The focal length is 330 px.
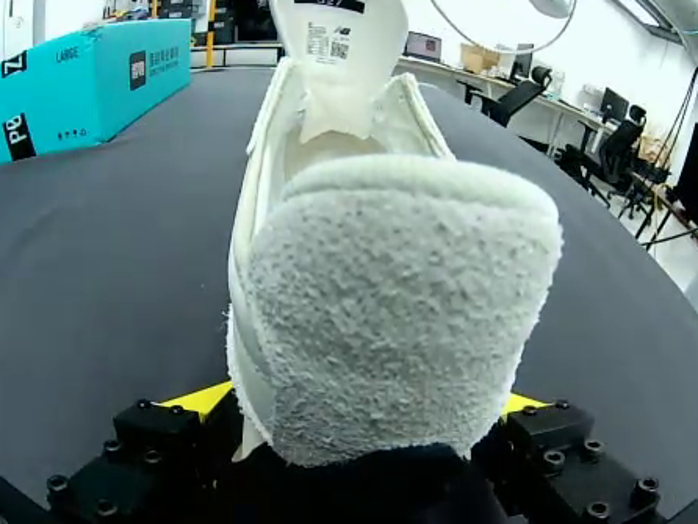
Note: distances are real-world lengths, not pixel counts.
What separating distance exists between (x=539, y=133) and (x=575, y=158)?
113.3 cm

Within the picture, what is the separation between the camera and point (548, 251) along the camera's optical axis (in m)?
0.048

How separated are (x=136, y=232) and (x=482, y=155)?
1.353ft

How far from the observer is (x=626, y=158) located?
216.3 centimetres

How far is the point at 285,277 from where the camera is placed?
53 mm

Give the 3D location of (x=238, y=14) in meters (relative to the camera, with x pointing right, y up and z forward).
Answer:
(-0.819, 1.810, 1.825)

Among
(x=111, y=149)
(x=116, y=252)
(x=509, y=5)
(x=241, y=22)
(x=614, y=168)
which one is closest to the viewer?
(x=116, y=252)

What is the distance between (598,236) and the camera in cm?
29.0

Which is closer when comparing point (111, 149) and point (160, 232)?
point (160, 232)

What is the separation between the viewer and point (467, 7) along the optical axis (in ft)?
7.951

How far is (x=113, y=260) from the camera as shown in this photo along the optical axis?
17.3cm

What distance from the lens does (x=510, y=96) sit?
203.5cm

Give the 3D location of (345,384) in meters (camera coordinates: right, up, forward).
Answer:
(-0.001, -0.023, 0.058)

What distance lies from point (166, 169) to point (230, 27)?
2.567 meters

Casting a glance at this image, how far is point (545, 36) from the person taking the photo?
8.516 ft

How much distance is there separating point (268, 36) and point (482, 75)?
1.891 metres

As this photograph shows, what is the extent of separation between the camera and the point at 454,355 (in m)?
0.054

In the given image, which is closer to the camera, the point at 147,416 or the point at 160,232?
the point at 147,416

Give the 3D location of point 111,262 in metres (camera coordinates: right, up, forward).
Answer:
(-0.151, 0.000, 0.171)

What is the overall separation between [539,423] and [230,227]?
0.672 ft

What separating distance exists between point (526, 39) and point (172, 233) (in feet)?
13.176

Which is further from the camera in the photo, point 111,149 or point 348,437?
point 111,149

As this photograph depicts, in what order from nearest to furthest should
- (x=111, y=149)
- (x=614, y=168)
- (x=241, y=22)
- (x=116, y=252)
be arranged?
1. (x=116, y=252)
2. (x=111, y=149)
3. (x=241, y=22)
4. (x=614, y=168)
